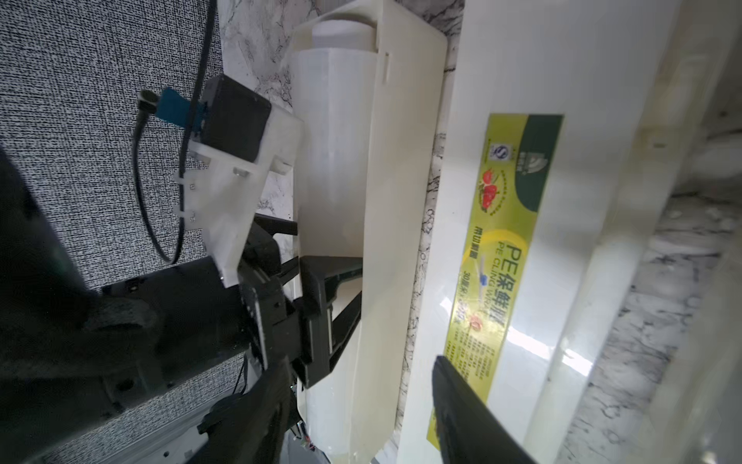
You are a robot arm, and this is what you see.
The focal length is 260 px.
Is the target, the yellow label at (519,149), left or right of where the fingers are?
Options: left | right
right

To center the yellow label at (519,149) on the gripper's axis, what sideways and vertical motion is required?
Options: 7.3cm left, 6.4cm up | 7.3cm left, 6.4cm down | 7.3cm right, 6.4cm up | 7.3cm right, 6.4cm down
7.3cm right, 6.4cm up

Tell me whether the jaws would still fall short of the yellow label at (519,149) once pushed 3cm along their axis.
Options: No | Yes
Yes

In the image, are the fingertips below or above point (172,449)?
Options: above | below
above

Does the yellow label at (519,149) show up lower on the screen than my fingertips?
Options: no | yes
no

